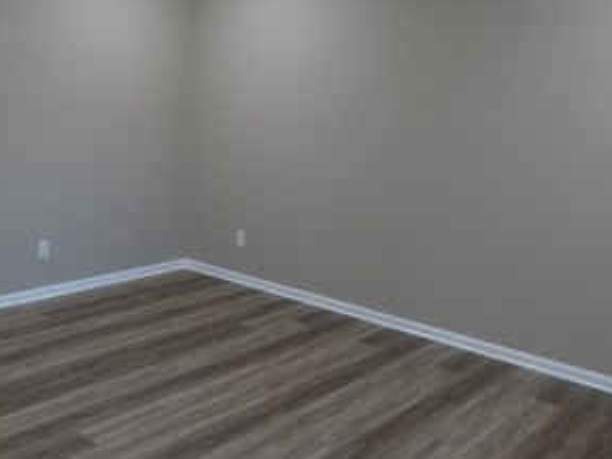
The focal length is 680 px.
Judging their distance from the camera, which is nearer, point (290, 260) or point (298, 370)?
point (298, 370)

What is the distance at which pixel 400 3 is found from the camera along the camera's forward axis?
451 cm

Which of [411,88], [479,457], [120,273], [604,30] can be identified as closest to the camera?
[479,457]

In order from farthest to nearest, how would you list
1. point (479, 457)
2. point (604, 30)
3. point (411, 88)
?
point (411, 88) → point (604, 30) → point (479, 457)

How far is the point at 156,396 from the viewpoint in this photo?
3503 millimetres

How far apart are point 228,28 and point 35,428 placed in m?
3.53

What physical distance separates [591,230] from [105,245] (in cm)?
344

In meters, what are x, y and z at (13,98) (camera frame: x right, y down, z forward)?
(-2.04, -0.91, 4.45)

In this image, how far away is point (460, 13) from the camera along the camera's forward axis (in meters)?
4.29

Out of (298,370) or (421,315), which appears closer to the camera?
(298,370)

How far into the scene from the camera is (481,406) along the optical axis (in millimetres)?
3735

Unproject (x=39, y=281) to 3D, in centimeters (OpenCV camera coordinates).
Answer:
(-201, 39, 489)

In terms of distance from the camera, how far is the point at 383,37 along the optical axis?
462 centimetres

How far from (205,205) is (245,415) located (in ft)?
9.00

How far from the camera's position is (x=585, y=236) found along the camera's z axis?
13.4 ft

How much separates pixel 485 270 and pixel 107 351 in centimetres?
239

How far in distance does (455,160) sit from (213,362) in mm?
1975

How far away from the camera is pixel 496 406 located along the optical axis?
375cm

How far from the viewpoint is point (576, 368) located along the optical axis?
419cm

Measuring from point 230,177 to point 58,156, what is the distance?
1.44 meters

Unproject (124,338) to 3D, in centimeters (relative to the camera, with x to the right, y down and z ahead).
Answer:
(-117, 70, 424)

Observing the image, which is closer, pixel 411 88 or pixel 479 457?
pixel 479 457

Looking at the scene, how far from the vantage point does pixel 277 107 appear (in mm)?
5231
